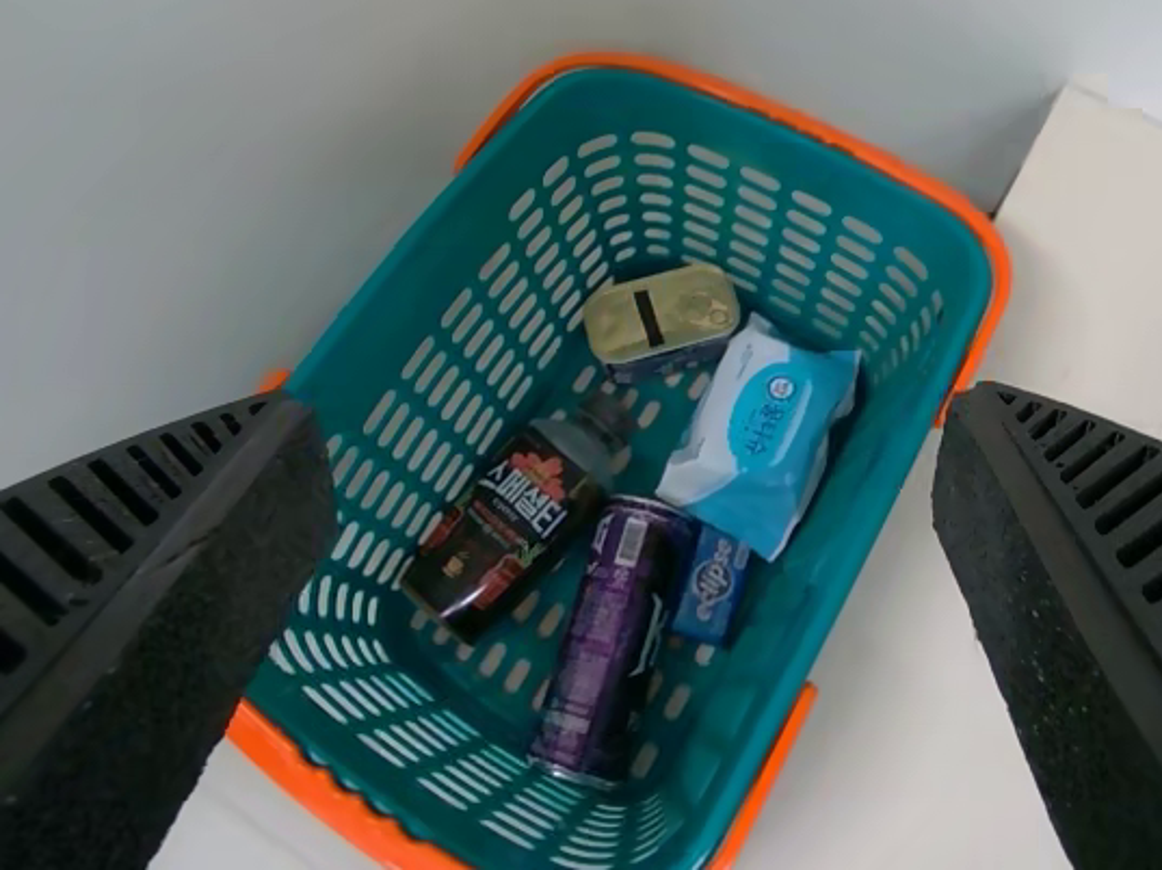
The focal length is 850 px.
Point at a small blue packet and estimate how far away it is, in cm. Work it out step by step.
Location: (719, 565)
Edge pixels: (698, 639), (726, 534)
Size in the image = sqrt((726 - 698)**2 + (639 - 534)**2) = 109 px
Real size ~ 6.3 cm
Distance from the camera = focal length * real size / size in the image = 850 * 6.3 / 109 = 49.1 cm
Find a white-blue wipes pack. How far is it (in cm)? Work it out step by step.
Location: (747, 464)
Edge pixels: (715, 527), (806, 352)
Size in the image = sqrt((806 - 715)**2 + (527 - 352)**2) = 197 px
Real size ~ 12.7 cm
Distance from the camera = focal length * real size / size in the image = 850 * 12.7 / 197 = 54.8 cm
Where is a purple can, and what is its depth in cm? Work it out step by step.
Location: (598, 691)
Edge pixels: (573, 780), (653, 501)
Size in the image = sqrt((653 - 573)**2 + (780 - 501)**2) = 290 px
Real size ~ 15.2 cm
Distance from the camera = focal length * real size / size in the image = 850 * 15.2 / 290 = 44.6 cm
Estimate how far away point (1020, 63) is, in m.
0.526
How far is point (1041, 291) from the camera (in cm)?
46.5
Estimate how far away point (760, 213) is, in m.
0.525
